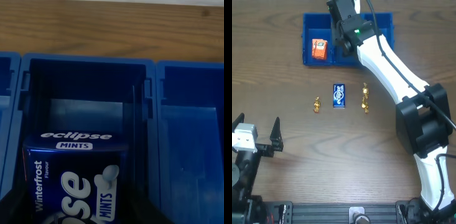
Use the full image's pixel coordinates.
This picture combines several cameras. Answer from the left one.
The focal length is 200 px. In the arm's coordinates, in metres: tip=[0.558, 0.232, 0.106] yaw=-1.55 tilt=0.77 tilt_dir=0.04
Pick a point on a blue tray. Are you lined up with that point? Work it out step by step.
Blue tray: at (88, 60)
Spot straight below the gripper: (84, 176)
Offset right in the picture ≈ 0.001 m
Offset up in the picture ≈ 0.084 m
Picture right, in the arm's axes = (cos(yaw), sin(yaw)) = (cos(-1.55), sin(-1.55)) = (0.021, -1.000)
Picture up, in the arm's axes = (-sin(yaw), cos(yaw)) = (1.000, 0.021)
Move = offset right * picture right + offset up * picture up = 0.001 * (0.021, -1.000) + 0.084 * (1.000, 0.021) = (0.084, 0.001) m
Target = tip + move = (0.558, 0.232) + (0.084, 0.001) = (0.642, 0.233) m
Length of the move = sqrt(0.084^2 + 0.001^2) = 0.084 m
Lined up (within 0.02 m)? 0.084 >= 0.02, so no
